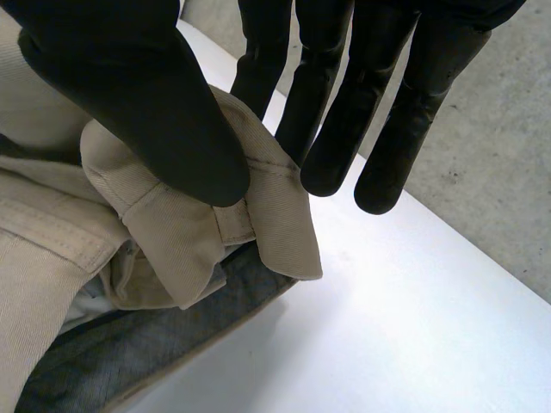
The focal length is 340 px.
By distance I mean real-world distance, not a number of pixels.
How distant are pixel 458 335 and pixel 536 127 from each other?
359 mm

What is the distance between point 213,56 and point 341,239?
1.875ft

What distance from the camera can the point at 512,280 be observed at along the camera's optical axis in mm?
557

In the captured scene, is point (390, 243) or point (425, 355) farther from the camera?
point (390, 243)

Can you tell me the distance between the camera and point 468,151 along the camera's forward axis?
0.579m

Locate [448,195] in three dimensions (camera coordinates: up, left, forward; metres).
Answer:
(0.014, -0.319, 0.611)

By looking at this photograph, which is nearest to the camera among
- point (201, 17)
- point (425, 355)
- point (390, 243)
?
point (425, 355)

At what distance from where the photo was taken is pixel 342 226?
453 millimetres

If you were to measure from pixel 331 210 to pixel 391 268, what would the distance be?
0.109 m

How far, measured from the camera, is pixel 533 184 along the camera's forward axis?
21.08 inches

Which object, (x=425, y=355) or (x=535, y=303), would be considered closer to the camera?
(x=425, y=355)

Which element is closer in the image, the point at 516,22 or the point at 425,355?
the point at 425,355

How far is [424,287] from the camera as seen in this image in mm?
427

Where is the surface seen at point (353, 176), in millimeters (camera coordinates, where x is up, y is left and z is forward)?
(46, -139, 585)

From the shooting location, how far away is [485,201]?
578 mm

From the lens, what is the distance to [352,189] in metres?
0.544

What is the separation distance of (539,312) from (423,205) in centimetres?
23.8

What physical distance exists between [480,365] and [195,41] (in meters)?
0.832

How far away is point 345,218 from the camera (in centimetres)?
47.2

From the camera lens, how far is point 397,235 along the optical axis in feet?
1.644

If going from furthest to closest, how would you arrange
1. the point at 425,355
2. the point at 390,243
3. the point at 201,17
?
the point at 201,17
the point at 390,243
the point at 425,355

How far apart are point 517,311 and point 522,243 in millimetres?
129

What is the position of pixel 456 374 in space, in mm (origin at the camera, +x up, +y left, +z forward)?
(-174, -188, 342)
